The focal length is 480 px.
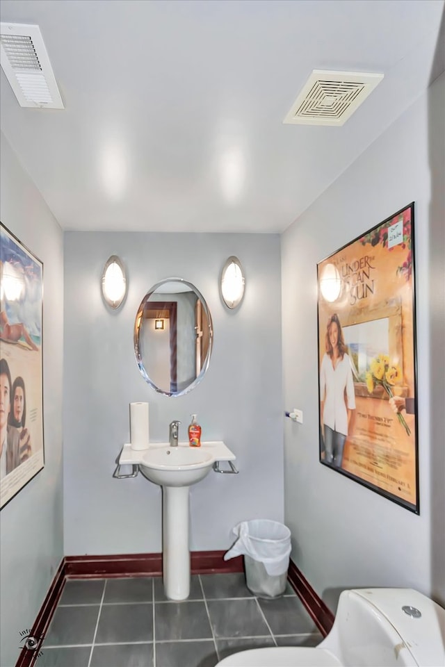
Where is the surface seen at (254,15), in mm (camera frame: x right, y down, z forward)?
(87, -853, 1285)

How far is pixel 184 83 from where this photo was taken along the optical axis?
1.58m

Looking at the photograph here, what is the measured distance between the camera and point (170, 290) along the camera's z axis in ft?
10.9

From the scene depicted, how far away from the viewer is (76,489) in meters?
3.20

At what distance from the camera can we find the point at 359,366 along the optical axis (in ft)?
6.91

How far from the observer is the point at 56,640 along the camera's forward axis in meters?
2.44

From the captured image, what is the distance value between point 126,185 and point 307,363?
1416 millimetres

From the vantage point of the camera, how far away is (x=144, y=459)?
2861mm

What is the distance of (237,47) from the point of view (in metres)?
1.41

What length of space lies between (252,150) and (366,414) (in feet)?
4.07

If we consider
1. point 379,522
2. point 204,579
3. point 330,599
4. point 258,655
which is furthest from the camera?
point 204,579

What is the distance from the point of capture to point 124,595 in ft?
9.62

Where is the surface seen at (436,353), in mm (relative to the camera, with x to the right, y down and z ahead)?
(706, 68, 1583)

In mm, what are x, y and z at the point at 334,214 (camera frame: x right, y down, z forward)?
(572, -611, 2457)

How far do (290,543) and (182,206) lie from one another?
2.23m

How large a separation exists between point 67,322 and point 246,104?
2015mm

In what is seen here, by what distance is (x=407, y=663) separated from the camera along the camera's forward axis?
4.04 ft

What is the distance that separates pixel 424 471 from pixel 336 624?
0.60 metres

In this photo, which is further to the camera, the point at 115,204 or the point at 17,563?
the point at 115,204

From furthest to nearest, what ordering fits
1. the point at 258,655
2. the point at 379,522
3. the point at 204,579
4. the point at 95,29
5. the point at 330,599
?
the point at 204,579, the point at 330,599, the point at 379,522, the point at 258,655, the point at 95,29

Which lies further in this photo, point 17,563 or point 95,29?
point 17,563

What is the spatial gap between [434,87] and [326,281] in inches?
42.6
